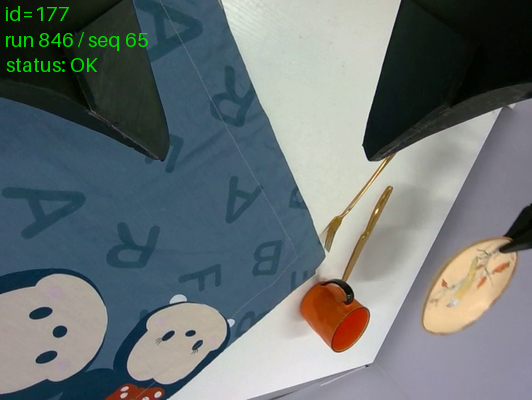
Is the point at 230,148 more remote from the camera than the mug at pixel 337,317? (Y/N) N
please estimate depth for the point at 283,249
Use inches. about 19.1 inches
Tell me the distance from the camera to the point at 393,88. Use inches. about 4.6 inches
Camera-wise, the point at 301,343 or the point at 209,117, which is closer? the point at 209,117
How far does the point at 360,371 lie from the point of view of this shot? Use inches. about 33.4 inches
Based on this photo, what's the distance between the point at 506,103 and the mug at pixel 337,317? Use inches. about 18.8 inches
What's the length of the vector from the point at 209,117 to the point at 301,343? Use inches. about 18.6 inches
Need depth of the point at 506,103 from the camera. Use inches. about 3.2 inches
